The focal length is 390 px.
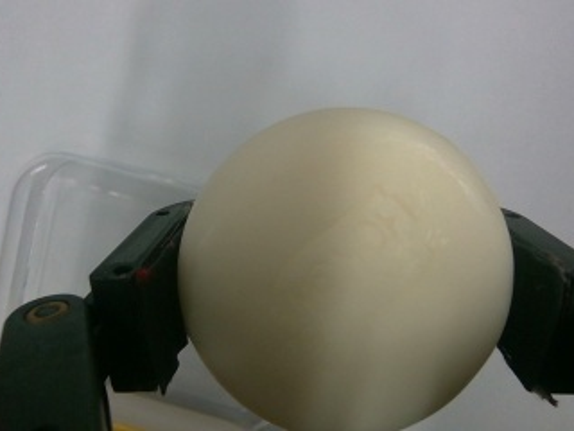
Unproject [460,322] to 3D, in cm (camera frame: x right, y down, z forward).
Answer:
(3.1, 1.9, 7.0)

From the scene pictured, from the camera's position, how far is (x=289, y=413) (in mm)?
73

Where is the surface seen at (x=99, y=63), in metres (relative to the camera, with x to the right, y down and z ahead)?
(-0.086, -0.069, 0.179)

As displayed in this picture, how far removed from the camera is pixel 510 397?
0.551ft

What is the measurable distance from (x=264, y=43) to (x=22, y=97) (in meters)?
0.117

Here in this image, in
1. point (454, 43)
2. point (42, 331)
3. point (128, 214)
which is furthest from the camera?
point (128, 214)

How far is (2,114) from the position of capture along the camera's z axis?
0.612 feet

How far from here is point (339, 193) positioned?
67mm

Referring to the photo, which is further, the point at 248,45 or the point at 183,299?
the point at 248,45

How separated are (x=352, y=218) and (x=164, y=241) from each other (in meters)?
0.039

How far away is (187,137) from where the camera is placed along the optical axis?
0.580ft

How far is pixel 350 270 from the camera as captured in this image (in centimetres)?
6.8

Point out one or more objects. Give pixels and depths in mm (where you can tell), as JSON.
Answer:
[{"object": "clear plastic tray", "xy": [85, 236]}, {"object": "cream-white ball", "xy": [347, 270], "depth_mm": 68}]

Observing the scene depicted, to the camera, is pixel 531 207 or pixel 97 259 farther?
pixel 97 259

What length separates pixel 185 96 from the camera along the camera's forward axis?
0.176 metres

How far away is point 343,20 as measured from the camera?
0.545ft

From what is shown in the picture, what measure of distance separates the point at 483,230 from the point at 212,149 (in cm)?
13.1

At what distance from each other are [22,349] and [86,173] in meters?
0.142
